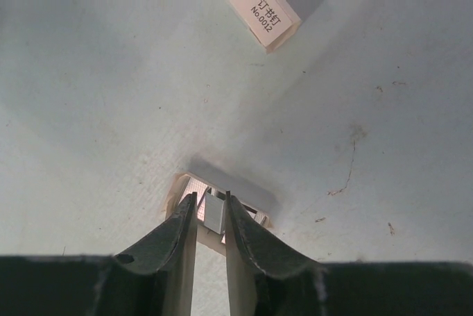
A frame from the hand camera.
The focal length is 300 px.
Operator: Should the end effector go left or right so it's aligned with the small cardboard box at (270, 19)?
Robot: right
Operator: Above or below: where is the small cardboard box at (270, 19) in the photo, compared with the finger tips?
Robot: above
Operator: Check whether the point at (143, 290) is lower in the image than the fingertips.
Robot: yes
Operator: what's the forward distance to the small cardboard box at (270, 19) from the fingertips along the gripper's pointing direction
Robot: 47 mm
